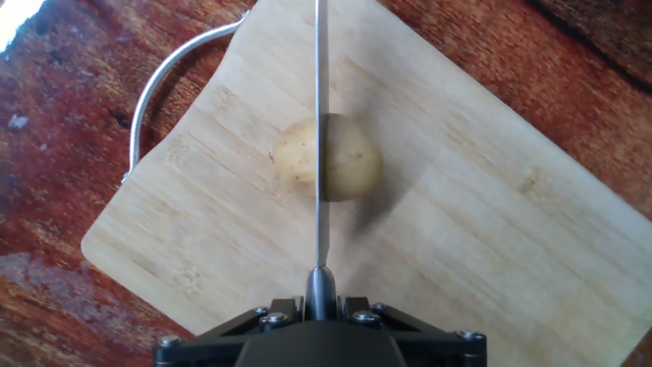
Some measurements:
estimated depth of the wooden cutting board at 489,255 = 300 mm
measured depth of the knife at 319,122 = 199 mm
the small yellow-tan potato at 331,157 distance from the wooden cutting board at 489,255 = 150 mm
